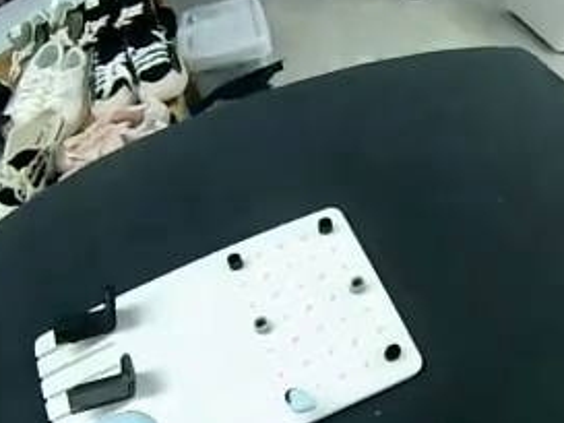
**From this vantage point, how far off is the board at pixel (232,320), in centimetres? Roughly is fine.**
Approximately 33 cm

**From this vantage point, how far off is pixel (100,40), in centimetres? Roughly is fine.**
Approximately 95 cm

**From this vantage point, how far off is pixel (492,244), in centimetres? Roughly is fine.**
Approximately 36 cm

**From this vantage point, how far off is pixel (77,91), in centimetres? Roughly is fine.**
Approximately 88 cm

**From this vantage point, how far off is pixel (234,279), in centimetres? Roughly is fine.**
Approximately 35 cm

